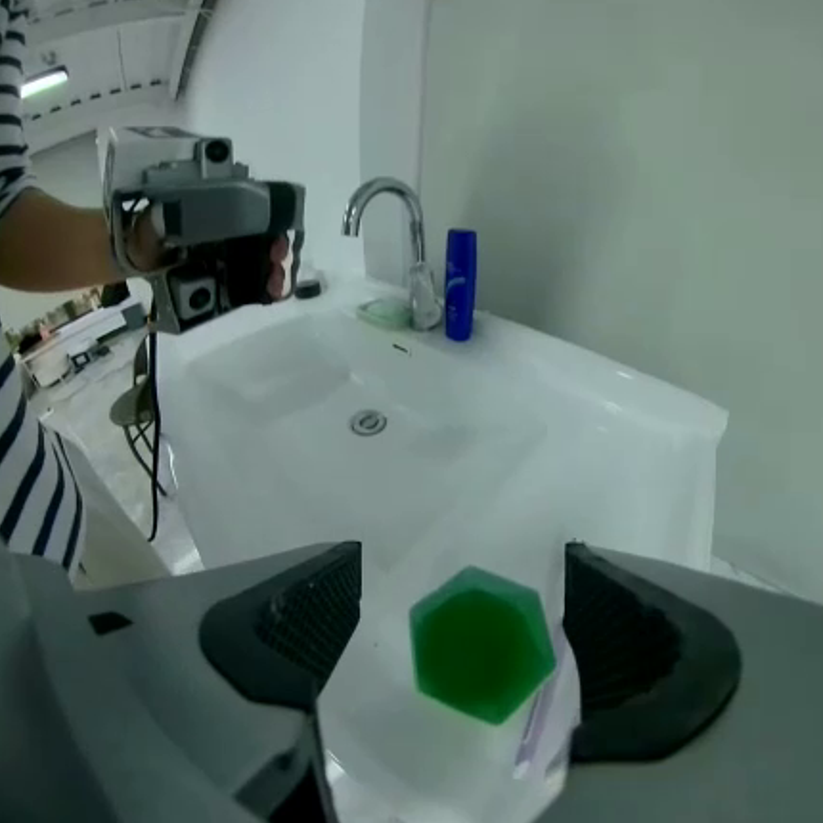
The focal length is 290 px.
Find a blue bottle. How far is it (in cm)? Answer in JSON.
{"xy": [458, 284], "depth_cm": 43.0}
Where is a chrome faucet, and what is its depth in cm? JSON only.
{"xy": [418, 242], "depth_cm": 43.3}
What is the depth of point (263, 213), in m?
0.11
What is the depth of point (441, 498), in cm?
40.6
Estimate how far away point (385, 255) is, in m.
0.69
